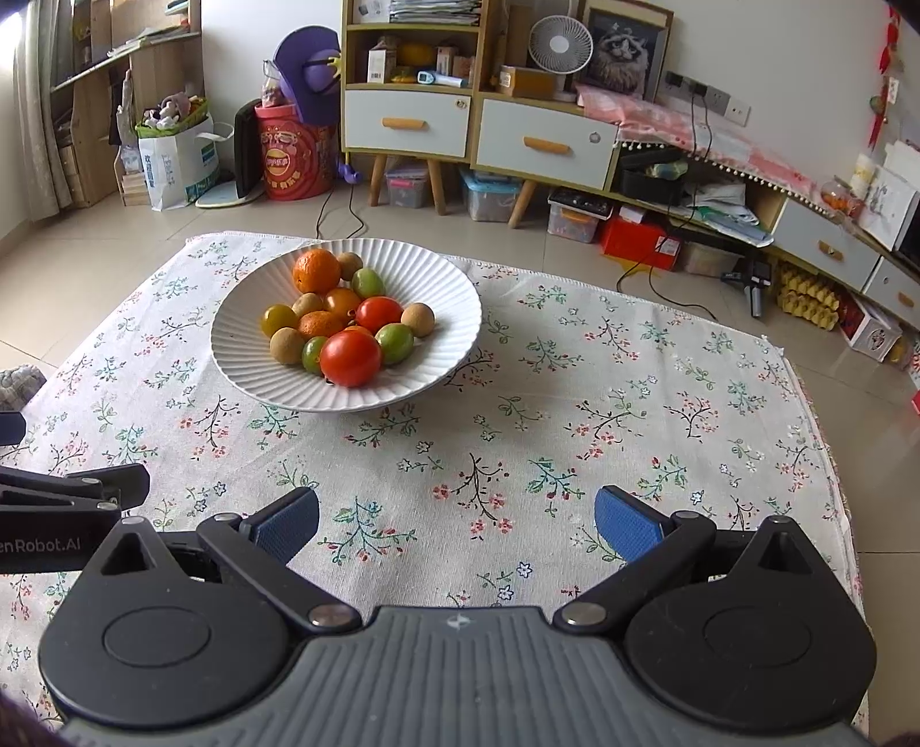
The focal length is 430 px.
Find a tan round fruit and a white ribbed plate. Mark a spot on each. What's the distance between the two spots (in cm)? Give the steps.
Tan round fruit: at (417, 317), depth ≈ 31.0 cm
White ribbed plate: at (413, 273), depth ≈ 36.4 cm
Gap in the image plane ≈ 4.9 cm
Depth gap = 36.4 - 31.0 = 5.4 cm
Distance = sqrt(gap in the image plane^2 + depth gap^2) = sqrt(4.9^2 + 5.4^2) = 7.3 cm
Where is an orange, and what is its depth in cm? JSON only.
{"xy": [317, 270], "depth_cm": 32.4}
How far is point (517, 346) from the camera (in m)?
0.36
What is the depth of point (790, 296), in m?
1.07
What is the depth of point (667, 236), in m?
1.07
